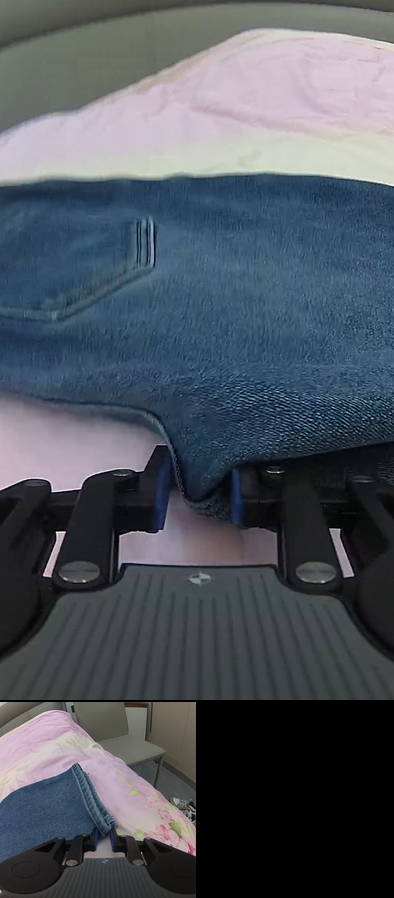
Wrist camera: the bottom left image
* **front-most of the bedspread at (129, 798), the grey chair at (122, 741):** The bedspread.
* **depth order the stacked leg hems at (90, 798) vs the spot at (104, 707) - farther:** The spot at (104, 707).
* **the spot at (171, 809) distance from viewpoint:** 8 in.
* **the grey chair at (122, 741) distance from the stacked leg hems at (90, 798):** 28 in.
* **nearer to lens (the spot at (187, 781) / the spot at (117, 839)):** The spot at (117, 839).
